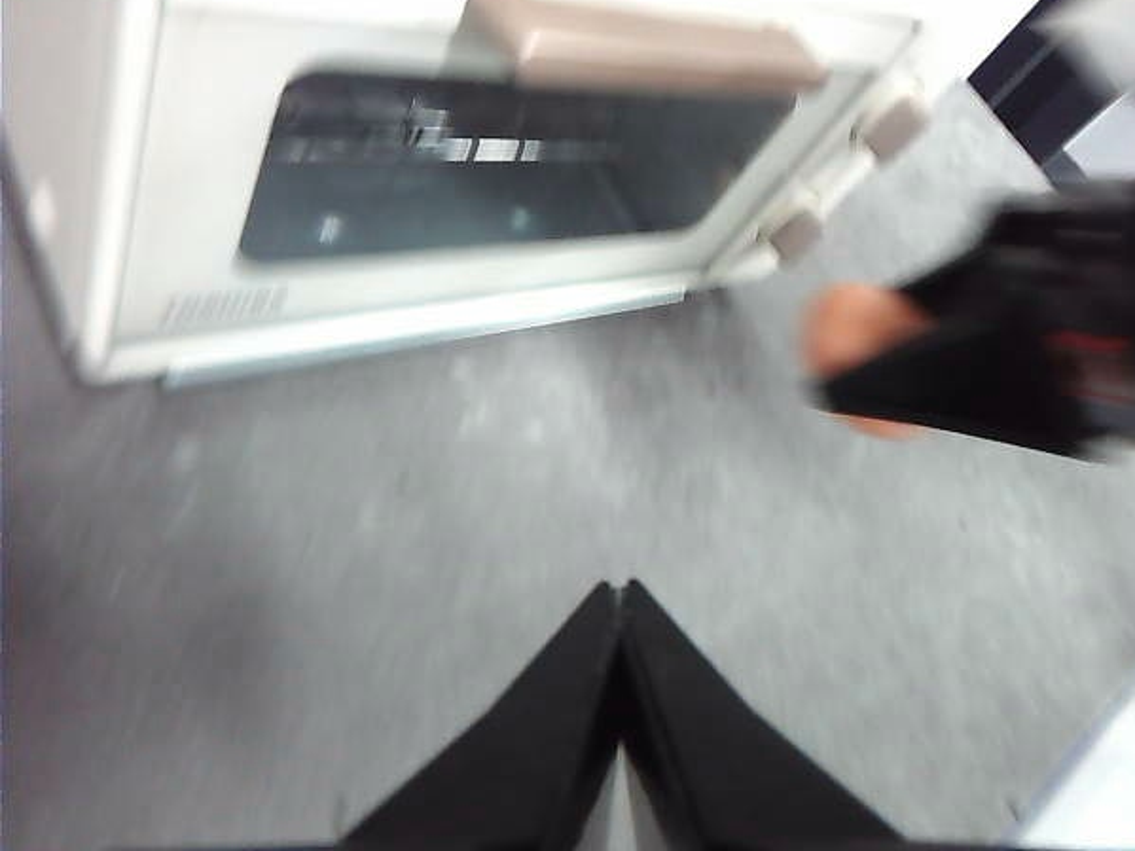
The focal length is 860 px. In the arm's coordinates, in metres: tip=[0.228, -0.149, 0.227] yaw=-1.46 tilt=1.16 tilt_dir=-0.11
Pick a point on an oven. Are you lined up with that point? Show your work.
Oven: at (192, 311)
Going straight down, the gripper lands: below the image
Gap right in the image ≈ -0.094 m
Gap up in the image ≈ 0.152 m
Image right, in the arm's axes = (cos(yaw), sin(yaw)) = (cos(-1.46), sin(-1.46)) = (0.111, -0.994)
Image up, in the arm's axes = (-sin(yaw), cos(yaw)) = (0.994, 0.111)
Move = gap right · image right + gap up · image up = -0.094 · (0.111, -0.994) + 0.152 · (0.994, 0.111) = (0.141, 0.110) m
Goal = tip + move = (0.228, -0.149) + (0.141, 0.110) = (0.369, -0.039) m
Length of the move = √(0.141² + 0.110²) = 0.179 m
Lined up (within 0.02 m)? 0.179 ≥ 0.02, so no
